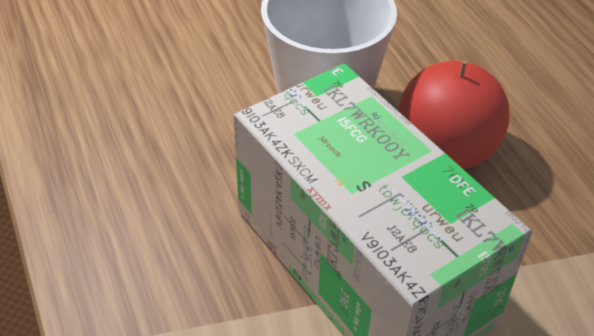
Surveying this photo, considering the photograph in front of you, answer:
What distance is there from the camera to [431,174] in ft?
1.233

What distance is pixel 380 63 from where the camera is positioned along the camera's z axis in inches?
18.25

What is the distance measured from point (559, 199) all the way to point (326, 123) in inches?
6.06

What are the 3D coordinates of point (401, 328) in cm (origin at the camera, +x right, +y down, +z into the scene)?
(4.3, 6.6, 34.6)

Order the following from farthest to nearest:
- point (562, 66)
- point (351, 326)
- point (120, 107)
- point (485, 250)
point (562, 66), point (120, 107), point (351, 326), point (485, 250)

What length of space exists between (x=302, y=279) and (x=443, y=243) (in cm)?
9.2

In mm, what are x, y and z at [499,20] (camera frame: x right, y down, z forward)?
(139, -101, 575)

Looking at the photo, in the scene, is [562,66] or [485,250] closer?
[485,250]

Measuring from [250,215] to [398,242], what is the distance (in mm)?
114

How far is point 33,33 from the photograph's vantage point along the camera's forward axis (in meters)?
0.557

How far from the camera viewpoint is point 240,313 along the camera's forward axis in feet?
1.356

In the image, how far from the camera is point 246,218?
44.8 centimetres

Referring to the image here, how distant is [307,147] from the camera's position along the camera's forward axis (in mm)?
386

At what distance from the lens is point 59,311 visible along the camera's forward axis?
412 mm

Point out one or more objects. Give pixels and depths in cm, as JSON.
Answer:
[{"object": "box", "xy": [373, 213], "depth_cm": 36.0}]

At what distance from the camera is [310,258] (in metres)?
0.397

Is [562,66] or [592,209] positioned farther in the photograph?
[562,66]

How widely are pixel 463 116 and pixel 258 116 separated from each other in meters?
0.113
